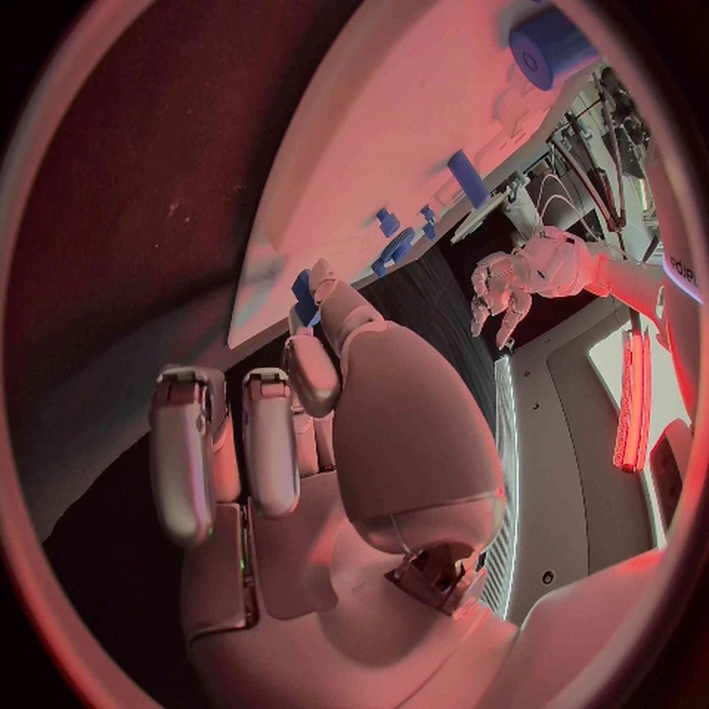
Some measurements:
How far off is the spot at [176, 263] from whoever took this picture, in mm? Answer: Looks like 63 millimeters.
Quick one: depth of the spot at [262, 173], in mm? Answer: Around 64 millimeters.
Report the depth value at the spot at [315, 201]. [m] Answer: It's roughly 0.072 meters from the lens.
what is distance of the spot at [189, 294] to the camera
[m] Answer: Roughly 0.084 meters.
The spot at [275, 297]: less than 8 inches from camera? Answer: yes
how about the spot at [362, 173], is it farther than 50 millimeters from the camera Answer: yes
